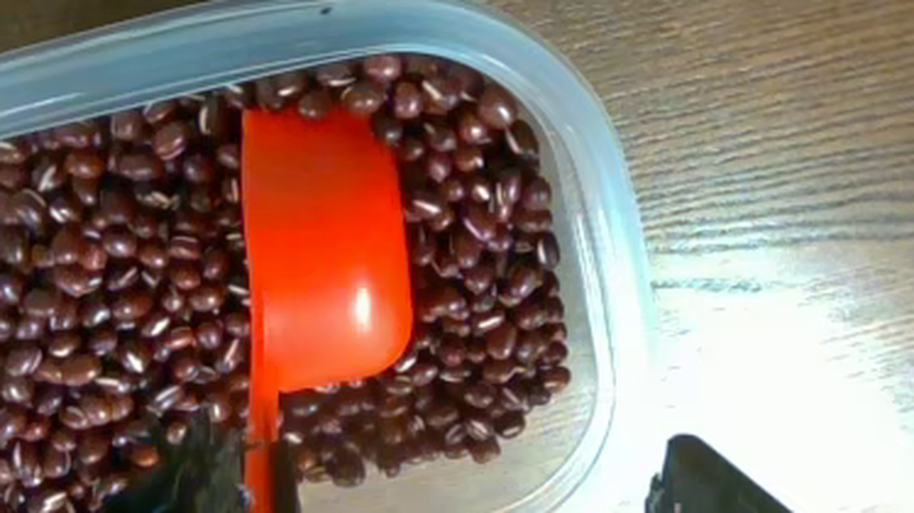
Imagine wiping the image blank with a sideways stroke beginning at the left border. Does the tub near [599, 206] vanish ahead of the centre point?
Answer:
No
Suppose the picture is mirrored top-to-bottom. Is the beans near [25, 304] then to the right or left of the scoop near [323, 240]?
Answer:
Left
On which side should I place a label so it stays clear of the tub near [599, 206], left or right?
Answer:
Left
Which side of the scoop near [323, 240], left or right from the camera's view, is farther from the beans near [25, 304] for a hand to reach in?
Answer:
Right
